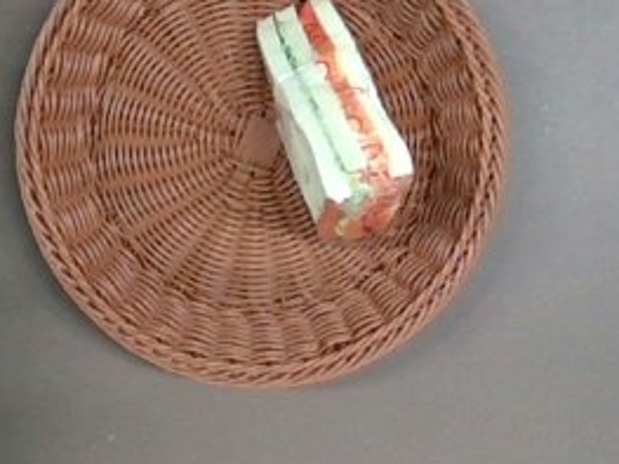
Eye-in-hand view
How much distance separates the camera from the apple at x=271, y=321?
I don't see an apple.
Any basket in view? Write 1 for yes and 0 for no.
1
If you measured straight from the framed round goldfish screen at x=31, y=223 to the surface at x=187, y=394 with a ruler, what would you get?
I don't see a framed round goldfish screen.
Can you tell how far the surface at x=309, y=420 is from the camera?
61.4 cm
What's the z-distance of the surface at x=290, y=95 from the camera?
51.5 cm
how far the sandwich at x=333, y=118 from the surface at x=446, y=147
11.0 cm
